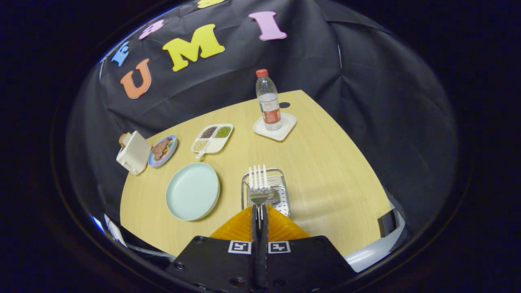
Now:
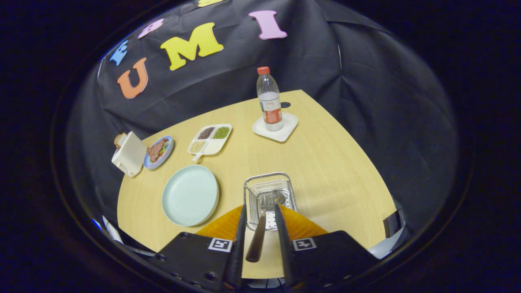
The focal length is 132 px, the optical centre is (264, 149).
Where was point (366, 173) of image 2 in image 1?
[361, 172]
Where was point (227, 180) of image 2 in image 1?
[228, 177]
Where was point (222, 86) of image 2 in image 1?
[224, 87]
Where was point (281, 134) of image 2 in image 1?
[279, 133]
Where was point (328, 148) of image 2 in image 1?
[325, 147]
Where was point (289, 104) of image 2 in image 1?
[288, 104]
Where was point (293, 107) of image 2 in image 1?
[292, 107]
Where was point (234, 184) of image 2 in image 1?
[235, 180]
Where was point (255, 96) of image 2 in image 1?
[255, 97]
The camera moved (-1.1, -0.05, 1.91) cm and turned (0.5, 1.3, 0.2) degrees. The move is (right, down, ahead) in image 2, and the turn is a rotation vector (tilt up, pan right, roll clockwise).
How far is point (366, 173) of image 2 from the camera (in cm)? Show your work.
Match in image 1: (361, 172)
Lens distortion: too large to triangulate
Depth by eye: about 25.1 cm
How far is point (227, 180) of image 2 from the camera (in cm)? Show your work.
Match in image 1: (228, 177)
Lens distortion: too large to triangulate
Depth by eye: about 32.1 cm
